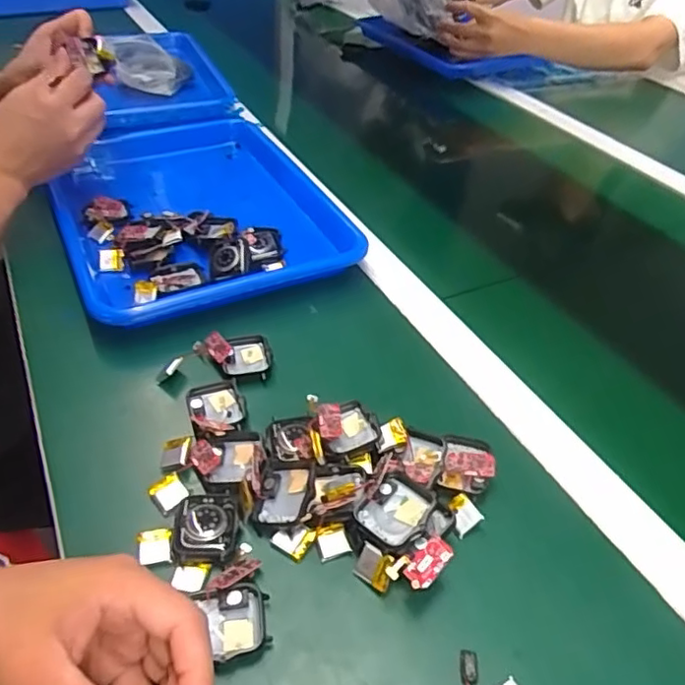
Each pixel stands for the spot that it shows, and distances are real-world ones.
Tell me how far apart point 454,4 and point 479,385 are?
27.28 inches

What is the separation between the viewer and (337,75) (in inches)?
48.08

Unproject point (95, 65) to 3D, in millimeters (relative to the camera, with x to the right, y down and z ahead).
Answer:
(-251, -283, 613)

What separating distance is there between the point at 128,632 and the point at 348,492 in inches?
5.60

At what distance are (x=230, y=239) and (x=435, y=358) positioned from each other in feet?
0.682

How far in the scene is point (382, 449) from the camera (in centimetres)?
39.1

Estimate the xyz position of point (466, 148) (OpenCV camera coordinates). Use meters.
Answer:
(0.209, -0.329, 1.016)

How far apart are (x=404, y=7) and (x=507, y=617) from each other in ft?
3.284

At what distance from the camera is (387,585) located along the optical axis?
33.4 cm

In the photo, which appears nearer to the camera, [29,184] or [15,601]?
[15,601]

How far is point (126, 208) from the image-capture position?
0.593 metres

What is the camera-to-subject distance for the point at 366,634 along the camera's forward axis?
0.325 metres

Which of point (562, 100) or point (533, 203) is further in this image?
point (533, 203)

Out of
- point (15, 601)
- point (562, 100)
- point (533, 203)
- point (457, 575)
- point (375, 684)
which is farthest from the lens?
point (533, 203)

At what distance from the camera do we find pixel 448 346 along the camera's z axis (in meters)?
0.495

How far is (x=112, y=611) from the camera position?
25.7 cm

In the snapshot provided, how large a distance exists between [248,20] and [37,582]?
5.056 feet

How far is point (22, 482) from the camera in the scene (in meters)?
0.629

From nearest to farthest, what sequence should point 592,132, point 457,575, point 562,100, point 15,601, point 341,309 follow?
point 15,601
point 457,575
point 341,309
point 592,132
point 562,100

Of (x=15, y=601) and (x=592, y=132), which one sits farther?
(x=592, y=132)

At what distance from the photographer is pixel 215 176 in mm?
706

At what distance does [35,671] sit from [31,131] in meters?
0.442

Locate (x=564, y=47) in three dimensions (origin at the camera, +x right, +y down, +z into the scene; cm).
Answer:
(34.5, -45.8, 93.3)
